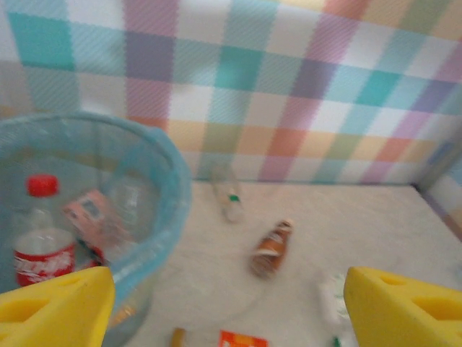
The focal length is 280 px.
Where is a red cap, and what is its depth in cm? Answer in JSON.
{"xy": [42, 186], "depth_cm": 31.0}
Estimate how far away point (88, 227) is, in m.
0.42
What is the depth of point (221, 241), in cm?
62.3
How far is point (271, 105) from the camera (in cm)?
65.2
